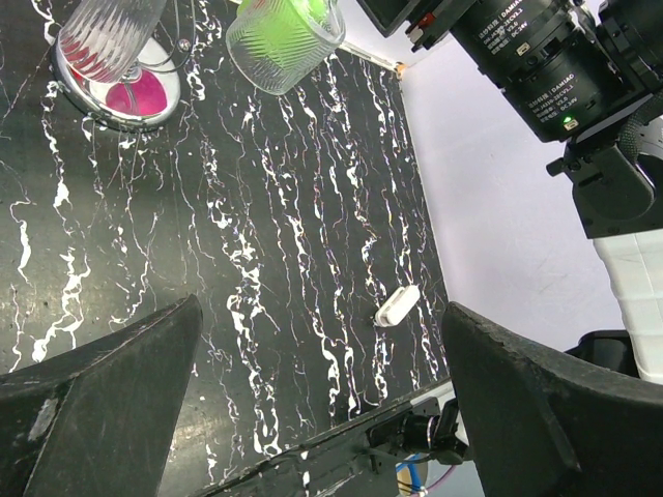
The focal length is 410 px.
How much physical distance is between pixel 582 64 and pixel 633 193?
8.7 centimetres

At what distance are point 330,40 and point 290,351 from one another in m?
0.407

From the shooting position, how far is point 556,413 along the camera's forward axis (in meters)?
0.074

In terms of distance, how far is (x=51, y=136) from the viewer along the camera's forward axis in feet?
1.428

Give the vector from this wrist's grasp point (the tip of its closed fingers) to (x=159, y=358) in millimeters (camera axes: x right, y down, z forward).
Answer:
(-44, 11, -37)

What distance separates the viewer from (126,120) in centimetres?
47.8

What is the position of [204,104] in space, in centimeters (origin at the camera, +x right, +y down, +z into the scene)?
(-17.2, -21.2, 58.1)

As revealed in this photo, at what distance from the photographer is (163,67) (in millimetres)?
527

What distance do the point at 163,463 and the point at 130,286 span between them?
1.244 feet

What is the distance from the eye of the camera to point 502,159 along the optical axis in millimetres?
850

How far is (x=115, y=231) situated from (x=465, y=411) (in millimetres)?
442

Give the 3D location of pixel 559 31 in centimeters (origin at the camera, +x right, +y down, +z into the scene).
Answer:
(13.9, -13.0, 23.7)

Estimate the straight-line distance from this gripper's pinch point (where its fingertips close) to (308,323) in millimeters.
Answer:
475

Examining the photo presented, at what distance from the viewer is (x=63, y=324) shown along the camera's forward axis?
404 mm

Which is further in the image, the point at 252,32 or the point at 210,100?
the point at 210,100

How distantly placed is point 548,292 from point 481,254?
15.5cm

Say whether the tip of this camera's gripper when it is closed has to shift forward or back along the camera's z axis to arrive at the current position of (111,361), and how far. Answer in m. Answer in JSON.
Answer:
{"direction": "back", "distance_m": 0.061}

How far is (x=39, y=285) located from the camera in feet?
1.305

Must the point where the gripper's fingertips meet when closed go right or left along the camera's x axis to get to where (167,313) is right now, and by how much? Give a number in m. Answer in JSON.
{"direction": "left", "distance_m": 0.046}

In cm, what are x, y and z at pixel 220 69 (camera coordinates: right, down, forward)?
(-15.8, -27.6, 61.4)

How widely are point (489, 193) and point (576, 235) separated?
0.192 metres

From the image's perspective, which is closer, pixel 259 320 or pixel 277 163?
pixel 259 320

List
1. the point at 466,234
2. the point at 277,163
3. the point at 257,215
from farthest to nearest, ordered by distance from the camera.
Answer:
the point at 466,234, the point at 277,163, the point at 257,215

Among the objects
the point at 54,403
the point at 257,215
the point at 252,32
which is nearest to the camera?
the point at 54,403

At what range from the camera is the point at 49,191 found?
422 millimetres

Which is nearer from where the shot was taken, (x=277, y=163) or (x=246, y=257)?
(x=246, y=257)

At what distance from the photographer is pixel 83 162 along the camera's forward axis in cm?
45.1
